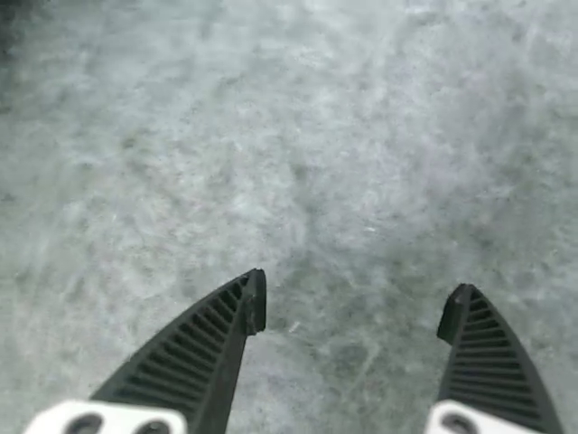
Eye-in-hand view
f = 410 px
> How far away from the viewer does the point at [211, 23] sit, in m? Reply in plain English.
Close to 0.142 m.
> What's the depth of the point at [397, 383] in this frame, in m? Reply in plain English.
Roughly 0.129 m.
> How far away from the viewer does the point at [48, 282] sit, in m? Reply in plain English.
I'd say 0.136 m.
